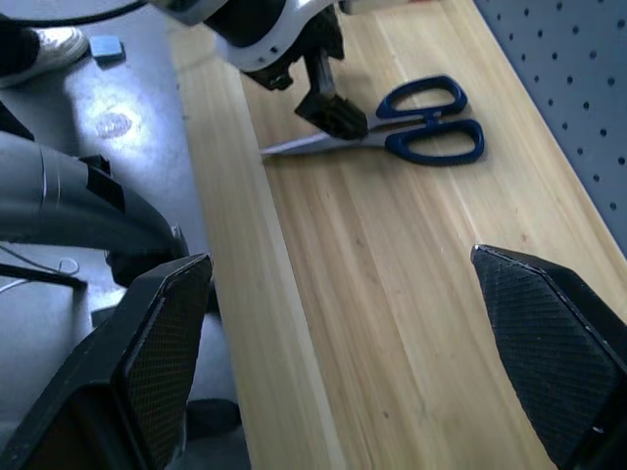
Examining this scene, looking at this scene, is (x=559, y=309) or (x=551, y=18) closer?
(x=559, y=309)

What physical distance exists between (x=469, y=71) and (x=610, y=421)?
0.34 metres

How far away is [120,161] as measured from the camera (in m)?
1.06

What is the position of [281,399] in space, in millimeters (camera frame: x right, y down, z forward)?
(-20, 105, 239)

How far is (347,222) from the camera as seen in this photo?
0.922ft

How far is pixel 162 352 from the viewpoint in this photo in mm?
67

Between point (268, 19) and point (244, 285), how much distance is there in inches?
6.47

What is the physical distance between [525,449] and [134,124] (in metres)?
1.18

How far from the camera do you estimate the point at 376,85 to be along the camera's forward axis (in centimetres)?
32.8

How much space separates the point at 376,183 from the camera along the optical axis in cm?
29.4

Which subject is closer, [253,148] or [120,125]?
[253,148]

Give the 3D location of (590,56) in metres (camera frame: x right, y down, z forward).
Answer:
(0.205, -0.131, 0.282)

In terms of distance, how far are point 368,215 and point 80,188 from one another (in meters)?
0.30

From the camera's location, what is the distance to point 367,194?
290mm

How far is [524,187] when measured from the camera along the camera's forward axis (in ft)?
0.99

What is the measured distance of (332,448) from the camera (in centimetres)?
23.1

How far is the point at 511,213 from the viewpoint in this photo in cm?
29.1

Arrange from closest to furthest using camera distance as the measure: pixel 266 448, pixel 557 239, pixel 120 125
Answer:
pixel 266 448 < pixel 557 239 < pixel 120 125

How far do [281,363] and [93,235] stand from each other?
306mm

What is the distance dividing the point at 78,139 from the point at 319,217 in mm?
1084

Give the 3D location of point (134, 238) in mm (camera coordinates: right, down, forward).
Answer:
(-233, 7, 494)

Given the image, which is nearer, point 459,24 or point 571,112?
point 571,112

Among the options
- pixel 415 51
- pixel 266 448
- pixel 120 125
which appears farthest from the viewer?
pixel 120 125
